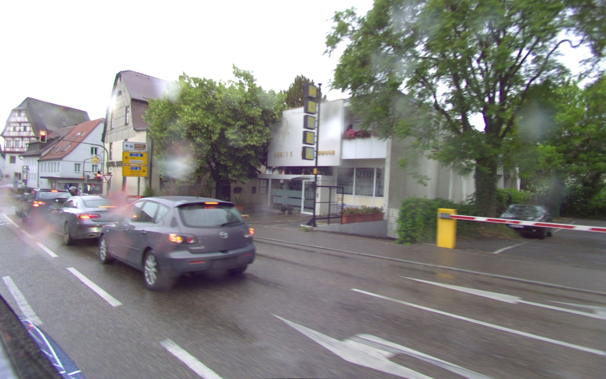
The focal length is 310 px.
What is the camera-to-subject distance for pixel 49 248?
27.6ft

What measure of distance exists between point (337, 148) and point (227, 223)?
14.9 meters

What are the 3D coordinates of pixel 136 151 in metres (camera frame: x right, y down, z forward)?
(-13.97, -3.07, 27.23)

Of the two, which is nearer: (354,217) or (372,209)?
(354,217)

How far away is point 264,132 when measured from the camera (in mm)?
21272

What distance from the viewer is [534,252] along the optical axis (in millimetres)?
7409

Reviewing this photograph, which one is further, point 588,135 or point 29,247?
point 588,135

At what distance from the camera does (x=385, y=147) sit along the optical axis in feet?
55.9

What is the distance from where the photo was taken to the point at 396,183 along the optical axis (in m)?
17.1

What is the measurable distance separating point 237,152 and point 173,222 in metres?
16.3

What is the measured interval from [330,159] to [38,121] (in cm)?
7921

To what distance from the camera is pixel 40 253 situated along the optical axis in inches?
298

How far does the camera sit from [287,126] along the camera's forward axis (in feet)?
73.4

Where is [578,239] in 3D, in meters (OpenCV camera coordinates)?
(6.13, 1.08, 6.88)

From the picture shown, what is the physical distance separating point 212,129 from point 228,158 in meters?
2.16

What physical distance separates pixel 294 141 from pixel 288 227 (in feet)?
29.9

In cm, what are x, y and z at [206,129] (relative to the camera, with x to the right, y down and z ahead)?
(-576, -360, 1967)

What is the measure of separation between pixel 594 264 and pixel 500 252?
1722 mm

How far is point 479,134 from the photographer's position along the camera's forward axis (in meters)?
12.0

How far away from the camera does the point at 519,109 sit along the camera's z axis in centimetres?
1236

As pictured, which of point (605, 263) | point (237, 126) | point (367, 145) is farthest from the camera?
point (237, 126)

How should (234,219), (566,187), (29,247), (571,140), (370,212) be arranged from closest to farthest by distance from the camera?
(234,219) → (29,247) → (370,212) → (571,140) → (566,187)

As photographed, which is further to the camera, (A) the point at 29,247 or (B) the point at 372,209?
(B) the point at 372,209
